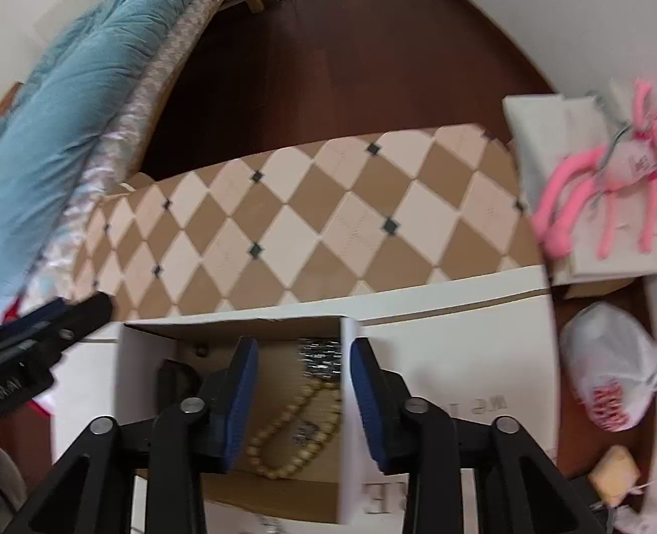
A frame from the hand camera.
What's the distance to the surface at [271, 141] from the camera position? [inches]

About 37.4 in.

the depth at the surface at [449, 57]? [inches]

It's about 36.4 in away.

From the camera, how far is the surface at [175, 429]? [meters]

I'd estimate 0.067 m.

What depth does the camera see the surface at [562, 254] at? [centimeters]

Close to 38.4 cm.

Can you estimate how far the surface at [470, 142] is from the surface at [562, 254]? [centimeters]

Straight line: 27.7 cm.

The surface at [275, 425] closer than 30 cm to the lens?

yes

